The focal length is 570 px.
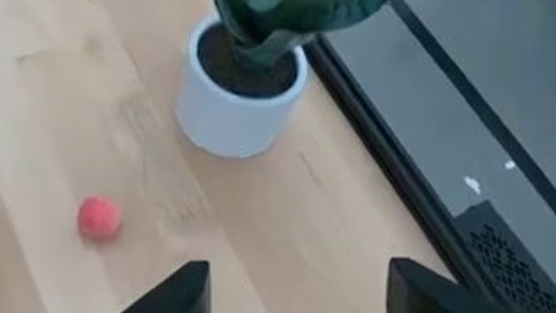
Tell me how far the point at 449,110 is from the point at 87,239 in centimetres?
160.4

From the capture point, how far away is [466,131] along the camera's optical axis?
181.5cm

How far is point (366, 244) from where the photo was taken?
0.466 meters

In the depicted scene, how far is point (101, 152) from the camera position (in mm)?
442

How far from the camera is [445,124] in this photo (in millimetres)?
1805

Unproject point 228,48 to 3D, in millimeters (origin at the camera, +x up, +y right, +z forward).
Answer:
(82, -39, 440)

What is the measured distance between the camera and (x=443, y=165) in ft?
5.611

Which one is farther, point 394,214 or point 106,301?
point 394,214

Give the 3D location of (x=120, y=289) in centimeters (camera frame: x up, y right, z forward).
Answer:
(-9.3, -11.0, 38.8)

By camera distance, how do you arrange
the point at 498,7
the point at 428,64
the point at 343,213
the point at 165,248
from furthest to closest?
the point at 498,7
the point at 428,64
the point at 343,213
the point at 165,248

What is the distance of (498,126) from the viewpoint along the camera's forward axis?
186.9 centimetres

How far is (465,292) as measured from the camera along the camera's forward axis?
0.089 m

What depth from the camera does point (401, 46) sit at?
6.401 feet

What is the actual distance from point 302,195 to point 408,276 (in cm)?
38.0

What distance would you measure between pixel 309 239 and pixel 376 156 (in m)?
0.109

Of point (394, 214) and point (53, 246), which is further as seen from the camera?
point (394, 214)

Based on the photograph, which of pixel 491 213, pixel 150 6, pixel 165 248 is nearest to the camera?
pixel 165 248

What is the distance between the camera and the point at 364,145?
0.523m

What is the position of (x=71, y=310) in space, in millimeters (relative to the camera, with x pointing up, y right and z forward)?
(-104, -139, 371)

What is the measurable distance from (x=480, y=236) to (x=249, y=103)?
1.882 feet

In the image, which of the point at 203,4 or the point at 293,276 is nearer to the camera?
the point at 293,276

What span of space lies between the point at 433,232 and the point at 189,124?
22.1 centimetres

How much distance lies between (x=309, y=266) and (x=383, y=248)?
0.068 metres
